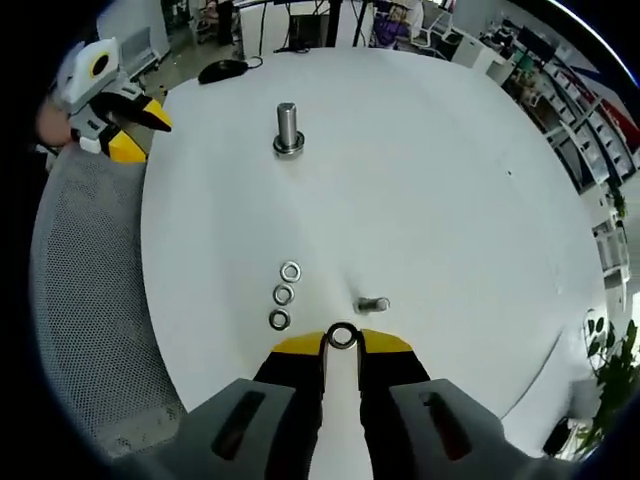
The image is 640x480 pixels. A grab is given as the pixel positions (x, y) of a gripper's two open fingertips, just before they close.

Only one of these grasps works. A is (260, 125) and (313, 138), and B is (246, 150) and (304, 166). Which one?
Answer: A

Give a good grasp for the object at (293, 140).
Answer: [[265, 141], [311, 119]]

